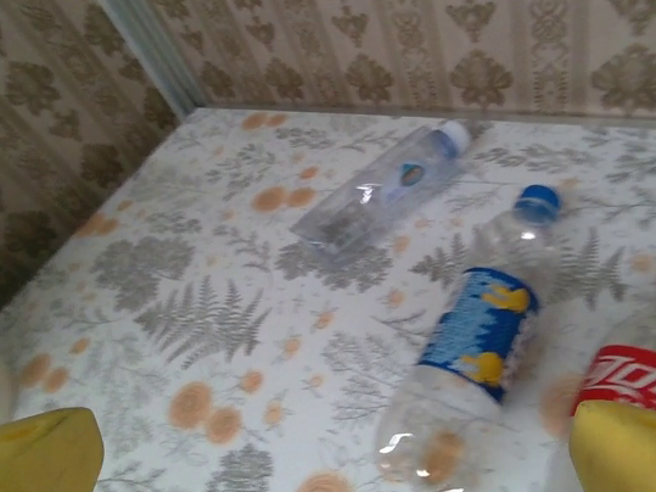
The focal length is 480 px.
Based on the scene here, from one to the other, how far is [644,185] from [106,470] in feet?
1.611

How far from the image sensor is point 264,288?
453 mm

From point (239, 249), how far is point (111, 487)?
241mm

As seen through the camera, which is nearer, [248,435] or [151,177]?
[248,435]

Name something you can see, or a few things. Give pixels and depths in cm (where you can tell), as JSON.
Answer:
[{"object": "red-labelled bottle", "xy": [654, 374], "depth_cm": 23.2}, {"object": "blue-labelled bottle", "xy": [474, 331], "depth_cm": 28.4}, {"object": "clear white-capped bottle", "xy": [381, 185]}]

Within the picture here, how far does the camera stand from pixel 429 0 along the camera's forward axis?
18.39 inches

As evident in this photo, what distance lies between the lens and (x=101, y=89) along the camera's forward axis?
0.698m

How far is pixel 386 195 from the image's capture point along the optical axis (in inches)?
17.81

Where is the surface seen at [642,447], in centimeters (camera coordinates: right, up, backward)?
(4.9, -3.2, -7.4)

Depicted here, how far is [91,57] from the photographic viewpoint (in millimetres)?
678

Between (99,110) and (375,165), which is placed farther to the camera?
(99,110)

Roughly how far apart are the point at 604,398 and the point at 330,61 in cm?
49.4

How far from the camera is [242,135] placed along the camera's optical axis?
2.147ft

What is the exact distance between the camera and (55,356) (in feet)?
1.633

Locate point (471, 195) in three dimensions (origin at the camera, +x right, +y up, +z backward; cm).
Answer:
(13.2, 4.6, -43.5)

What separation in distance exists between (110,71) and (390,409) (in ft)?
2.115

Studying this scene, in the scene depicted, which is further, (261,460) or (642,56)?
(642,56)

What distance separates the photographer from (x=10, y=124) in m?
0.615
